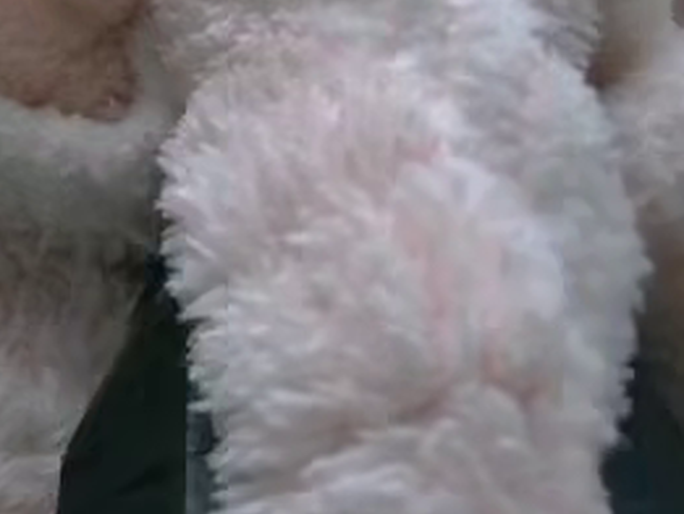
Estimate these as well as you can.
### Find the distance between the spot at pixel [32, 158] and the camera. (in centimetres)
The depth is 7.6 cm.

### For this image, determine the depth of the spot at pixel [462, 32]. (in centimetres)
About 6.2 cm from the camera.

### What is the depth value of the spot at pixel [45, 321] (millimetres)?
Roughly 81 mm from the viewpoint.

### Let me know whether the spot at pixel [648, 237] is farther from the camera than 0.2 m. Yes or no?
no

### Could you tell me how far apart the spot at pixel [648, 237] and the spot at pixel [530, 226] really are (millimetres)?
Somewhere around 20 mm.

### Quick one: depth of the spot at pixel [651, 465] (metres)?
About 0.065 m.

